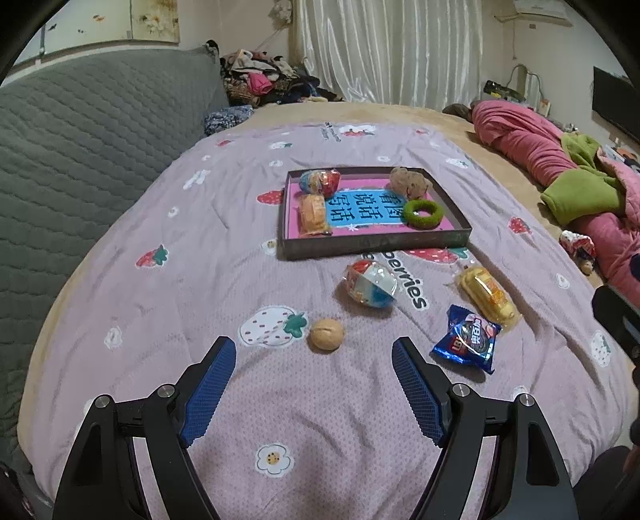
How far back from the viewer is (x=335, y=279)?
12.75 inches

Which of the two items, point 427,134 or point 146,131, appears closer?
point 146,131

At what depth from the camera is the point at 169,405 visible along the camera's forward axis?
65mm

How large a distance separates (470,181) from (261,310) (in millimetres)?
573

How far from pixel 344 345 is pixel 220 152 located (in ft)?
2.323

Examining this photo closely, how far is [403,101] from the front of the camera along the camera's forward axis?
2108 millimetres

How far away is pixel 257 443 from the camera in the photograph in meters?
0.185

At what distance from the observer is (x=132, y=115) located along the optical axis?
52.2 centimetres

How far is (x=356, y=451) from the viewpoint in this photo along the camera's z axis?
0.173 metres

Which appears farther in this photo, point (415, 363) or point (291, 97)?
point (291, 97)

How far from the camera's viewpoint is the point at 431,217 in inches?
14.84

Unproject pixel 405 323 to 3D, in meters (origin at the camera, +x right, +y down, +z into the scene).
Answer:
(0.100, 0.056, 0.264)

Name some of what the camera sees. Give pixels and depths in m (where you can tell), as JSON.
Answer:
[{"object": "green ring", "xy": [422, 214]}, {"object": "capsule egg", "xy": [371, 283], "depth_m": 0.257}, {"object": "walnut", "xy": [326, 334], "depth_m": 0.245}, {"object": "shallow tray", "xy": [374, 242], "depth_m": 0.352}]

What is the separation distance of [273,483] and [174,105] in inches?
48.88

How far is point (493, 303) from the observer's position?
24.3cm

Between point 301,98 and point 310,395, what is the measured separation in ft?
6.551

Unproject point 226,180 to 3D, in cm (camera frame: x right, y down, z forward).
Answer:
(-21.5, -22.4, 53.6)

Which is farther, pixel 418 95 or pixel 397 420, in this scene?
pixel 418 95
